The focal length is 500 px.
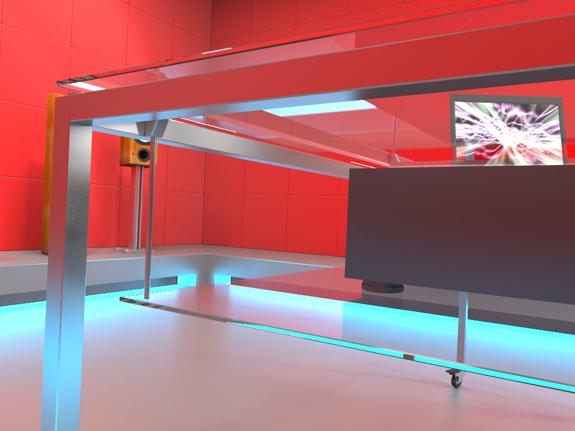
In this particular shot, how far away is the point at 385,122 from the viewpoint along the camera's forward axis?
0.57 metres

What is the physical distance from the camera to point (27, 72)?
11.2ft

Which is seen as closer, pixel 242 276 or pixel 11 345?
pixel 11 345

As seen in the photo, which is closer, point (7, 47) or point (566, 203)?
point (566, 203)

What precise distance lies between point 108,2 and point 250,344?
312 centimetres

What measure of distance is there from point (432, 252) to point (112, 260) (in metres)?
2.85

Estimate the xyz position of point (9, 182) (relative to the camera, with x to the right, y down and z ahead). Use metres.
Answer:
(-1.87, -0.22, 3.35)

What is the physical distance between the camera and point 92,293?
324 centimetres

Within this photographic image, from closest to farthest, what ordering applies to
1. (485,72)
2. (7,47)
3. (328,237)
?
(485,72), (7,47), (328,237)

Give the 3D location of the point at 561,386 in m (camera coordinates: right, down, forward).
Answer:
(0.16, 0.10, 0.30)

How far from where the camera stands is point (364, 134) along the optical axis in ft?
2.16

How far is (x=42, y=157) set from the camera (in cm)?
354

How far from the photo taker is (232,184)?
474 centimetres

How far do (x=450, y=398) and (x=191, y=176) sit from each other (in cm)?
362

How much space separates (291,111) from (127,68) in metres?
0.18

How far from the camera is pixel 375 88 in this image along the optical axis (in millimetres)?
291

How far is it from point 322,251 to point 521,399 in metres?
2.61

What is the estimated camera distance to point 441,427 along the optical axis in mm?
1387

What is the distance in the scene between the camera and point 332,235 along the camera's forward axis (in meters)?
4.14

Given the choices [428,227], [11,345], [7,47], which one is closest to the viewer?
[428,227]

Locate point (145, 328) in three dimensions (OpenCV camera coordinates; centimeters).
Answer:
(-68, 54, 239)

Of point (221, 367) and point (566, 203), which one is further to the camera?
point (221, 367)

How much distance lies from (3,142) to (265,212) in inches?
83.9
